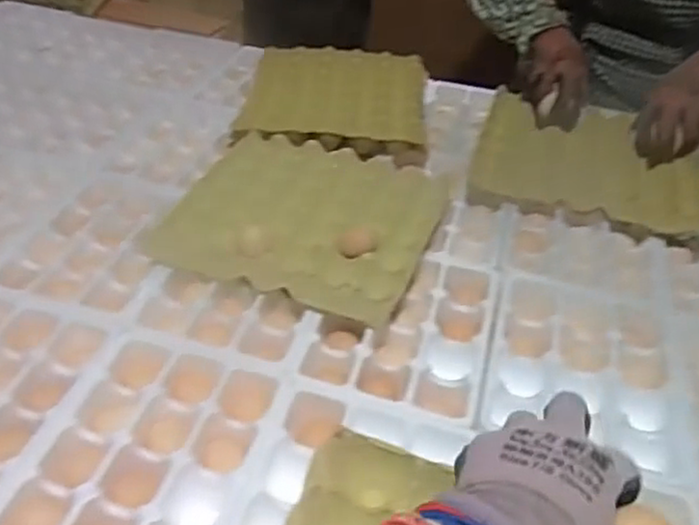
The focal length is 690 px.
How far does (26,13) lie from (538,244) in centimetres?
111.1

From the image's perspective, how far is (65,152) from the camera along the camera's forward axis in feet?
3.18

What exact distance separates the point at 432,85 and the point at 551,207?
1.257 feet

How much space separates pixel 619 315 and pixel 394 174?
328mm

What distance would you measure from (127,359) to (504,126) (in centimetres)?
64.3

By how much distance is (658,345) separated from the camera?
29.85 inches

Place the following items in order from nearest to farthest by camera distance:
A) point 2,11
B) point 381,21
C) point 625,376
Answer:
1. point 625,376
2. point 2,11
3. point 381,21

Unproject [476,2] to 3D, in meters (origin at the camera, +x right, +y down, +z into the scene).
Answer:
(0.200, -0.410, 1.099)

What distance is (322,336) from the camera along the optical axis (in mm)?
738

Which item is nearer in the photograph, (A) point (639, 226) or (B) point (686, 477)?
(B) point (686, 477)

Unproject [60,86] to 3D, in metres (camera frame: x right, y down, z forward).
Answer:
(-0.487, -0.296, 1.125)

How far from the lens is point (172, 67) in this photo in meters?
1.24

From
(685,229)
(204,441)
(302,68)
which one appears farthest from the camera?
(302,68)

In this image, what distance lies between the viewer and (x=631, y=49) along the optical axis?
1.11 m

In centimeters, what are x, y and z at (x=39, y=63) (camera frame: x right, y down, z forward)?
(-55.4, -35.6, 119.1)

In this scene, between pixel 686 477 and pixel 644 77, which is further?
pixel 644 77

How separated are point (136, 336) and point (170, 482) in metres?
0.18

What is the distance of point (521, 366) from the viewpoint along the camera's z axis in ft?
2.35

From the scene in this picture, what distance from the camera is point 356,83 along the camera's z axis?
44.26 inches

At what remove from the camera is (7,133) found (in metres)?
1.01

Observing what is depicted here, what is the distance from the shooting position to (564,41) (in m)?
1.03

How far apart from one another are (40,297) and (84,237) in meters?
0.11

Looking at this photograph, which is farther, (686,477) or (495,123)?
(495,123)
